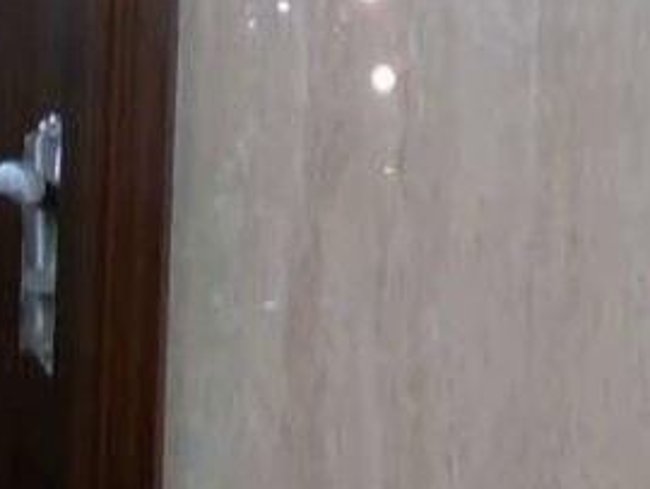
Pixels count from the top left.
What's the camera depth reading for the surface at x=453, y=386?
About 49.1 centimetres
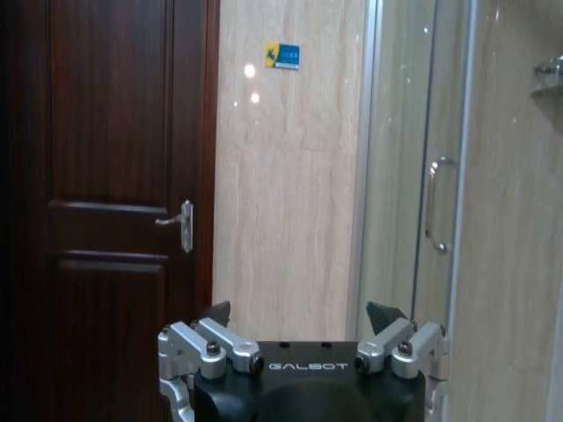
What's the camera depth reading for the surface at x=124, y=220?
About 102.4 centimetres
